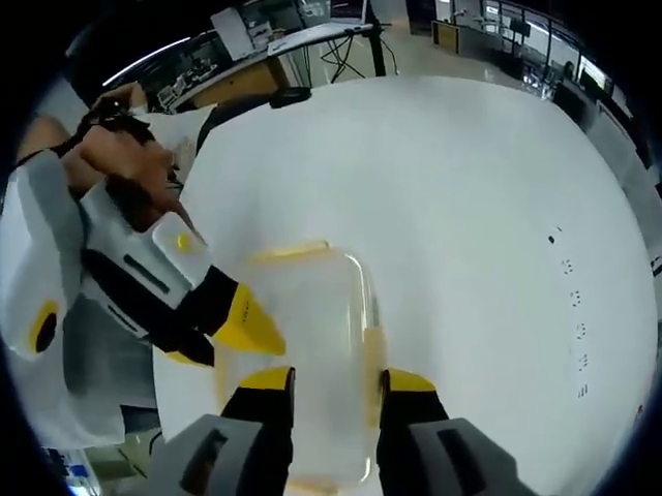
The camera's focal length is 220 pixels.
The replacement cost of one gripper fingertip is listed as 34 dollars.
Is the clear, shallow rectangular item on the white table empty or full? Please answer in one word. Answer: Empty
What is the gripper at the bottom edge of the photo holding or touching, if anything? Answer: The right jaw of the gripper appears to be touching the edge of a clear rectangular item with yellowish edges.
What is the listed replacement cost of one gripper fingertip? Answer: 34 dollars
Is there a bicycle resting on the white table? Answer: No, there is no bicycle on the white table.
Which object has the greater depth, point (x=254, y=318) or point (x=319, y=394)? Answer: Point (x=319, y=394).
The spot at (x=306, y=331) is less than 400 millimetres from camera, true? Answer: Yep.
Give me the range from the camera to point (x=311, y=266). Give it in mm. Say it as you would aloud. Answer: Two hundred twenty-nine millimetres.
